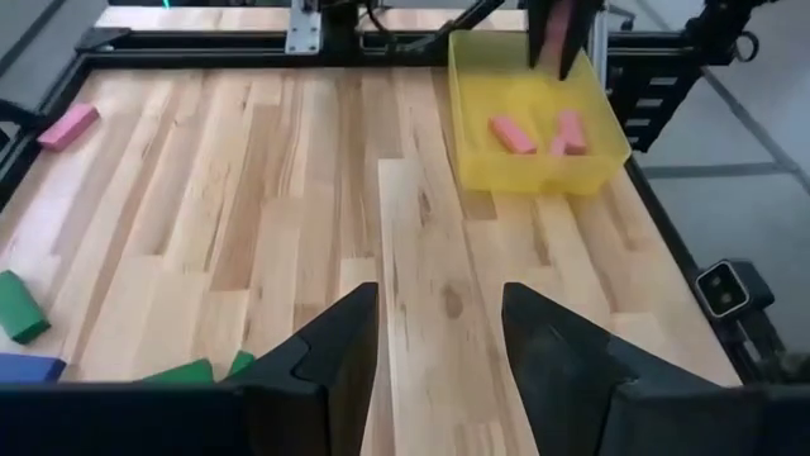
Input: Taking leftward in the camera view as positive, is the sideways position of the blue block located at [23, 369] minus that of the gripper positive or negative?
Output: positive
Input: Swinging the camera right or left would put the green block located at [23, 322] farther from the centre of view. Which is it?
Output: right
Input: Would you disagree or agree with calling it a mistake to say the green block located at [23, 322] is left of the gripper from the camera's view?
Output: disagree
